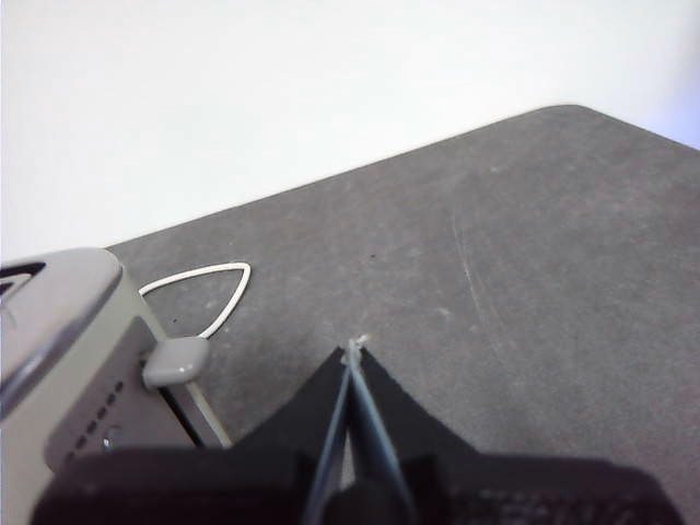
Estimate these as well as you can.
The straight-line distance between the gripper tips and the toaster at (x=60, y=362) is 13.6 cm.
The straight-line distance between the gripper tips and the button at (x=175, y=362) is 13.7 cm.
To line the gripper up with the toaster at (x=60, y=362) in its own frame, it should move 11.9 cm left and 3.7 cm down.
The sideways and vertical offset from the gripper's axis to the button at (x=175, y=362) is 8.7 cm left and 5.9 cm down.
